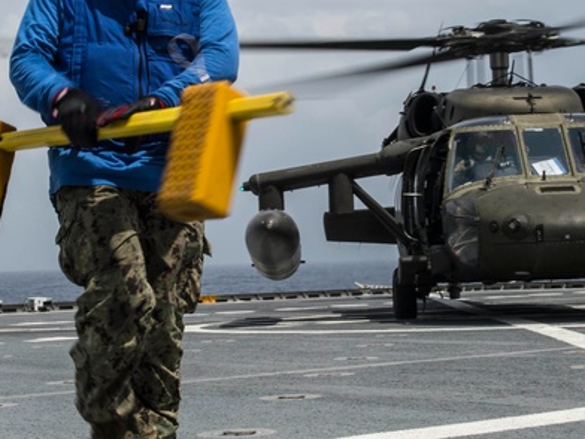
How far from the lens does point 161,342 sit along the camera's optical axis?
4384 millimetres

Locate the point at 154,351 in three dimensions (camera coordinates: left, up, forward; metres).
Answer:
(0.43, -0.41, 4.38)

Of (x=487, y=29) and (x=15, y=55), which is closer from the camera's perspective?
(x=15, y=55)

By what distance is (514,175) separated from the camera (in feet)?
47.5

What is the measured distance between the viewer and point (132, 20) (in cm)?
454

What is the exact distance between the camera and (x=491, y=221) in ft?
46.4

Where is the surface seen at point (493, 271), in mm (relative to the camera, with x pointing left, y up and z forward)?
(-2089, -535, 14356)

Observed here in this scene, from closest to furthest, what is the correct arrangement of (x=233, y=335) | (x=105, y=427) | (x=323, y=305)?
1. (x=105, y=427)
2. (x=233, y=335)
3. (x=323, y=305)

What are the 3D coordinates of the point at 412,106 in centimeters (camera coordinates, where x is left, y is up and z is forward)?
(-150, 140, 1720)

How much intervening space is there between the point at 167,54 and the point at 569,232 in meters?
9.93

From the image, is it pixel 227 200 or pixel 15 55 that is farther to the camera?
pixel 15 55

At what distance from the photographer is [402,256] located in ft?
54.5

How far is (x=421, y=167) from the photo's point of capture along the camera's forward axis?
16.2 metres

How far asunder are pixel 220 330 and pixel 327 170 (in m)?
3.76

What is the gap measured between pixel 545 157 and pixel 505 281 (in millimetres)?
1392

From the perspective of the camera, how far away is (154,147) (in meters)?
4.39

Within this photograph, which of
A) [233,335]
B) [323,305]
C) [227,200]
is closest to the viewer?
[227,200]

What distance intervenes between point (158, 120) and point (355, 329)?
10928 mm

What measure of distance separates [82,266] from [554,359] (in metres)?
5.39

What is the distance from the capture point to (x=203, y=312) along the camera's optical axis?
2244cm

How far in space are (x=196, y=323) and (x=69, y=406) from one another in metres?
10.6

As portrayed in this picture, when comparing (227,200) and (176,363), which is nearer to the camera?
(227,200)

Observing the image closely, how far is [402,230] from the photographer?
16879mm
